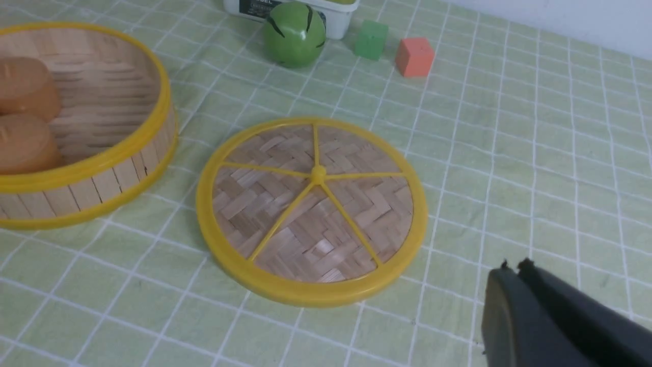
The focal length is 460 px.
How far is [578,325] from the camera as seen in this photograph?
94mm

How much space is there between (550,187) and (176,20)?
0.523 m

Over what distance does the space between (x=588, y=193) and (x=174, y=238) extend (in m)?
0.440

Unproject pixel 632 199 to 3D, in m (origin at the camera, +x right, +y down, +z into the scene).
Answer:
(0.341, 0.014, 0.516)

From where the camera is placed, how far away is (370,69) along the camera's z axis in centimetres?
61.3

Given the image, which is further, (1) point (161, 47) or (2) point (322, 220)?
(1) point (161, 47)

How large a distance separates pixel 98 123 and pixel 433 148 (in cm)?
35.9

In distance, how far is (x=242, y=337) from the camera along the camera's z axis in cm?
37.2

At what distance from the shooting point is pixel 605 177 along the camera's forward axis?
0.532 m

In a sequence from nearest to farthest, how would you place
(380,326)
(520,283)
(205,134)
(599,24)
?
1. (520,283)
2. (380,326)
3. (205,134)
4. (599,24)

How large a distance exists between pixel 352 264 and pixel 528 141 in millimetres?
298

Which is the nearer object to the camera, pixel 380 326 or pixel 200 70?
pixel 380 326

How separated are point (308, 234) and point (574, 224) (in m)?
0.285

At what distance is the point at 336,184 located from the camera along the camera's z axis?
44.3cm

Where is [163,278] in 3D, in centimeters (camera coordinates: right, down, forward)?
(-14.0, 7.8, 39.7)

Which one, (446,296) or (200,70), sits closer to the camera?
(446,296)

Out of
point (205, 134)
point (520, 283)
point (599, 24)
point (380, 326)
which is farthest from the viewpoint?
point (599, 24)

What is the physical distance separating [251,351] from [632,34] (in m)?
0.701

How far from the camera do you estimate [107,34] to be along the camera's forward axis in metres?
0.499

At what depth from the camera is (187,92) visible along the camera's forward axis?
54.6cm

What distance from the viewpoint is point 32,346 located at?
352 mm

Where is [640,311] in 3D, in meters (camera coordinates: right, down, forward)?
(0.291, 0.116, 0.429)

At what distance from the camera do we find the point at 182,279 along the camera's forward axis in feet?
1.304
